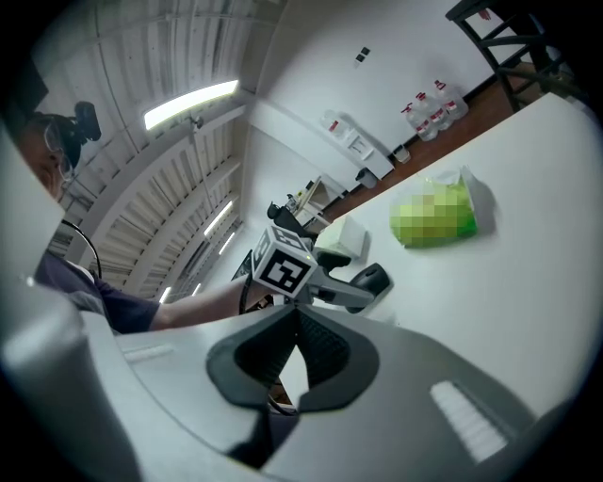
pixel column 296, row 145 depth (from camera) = 2.34 m
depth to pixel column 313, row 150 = 2.31 m
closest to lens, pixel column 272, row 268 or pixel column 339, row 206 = Pixel column 272, row 268
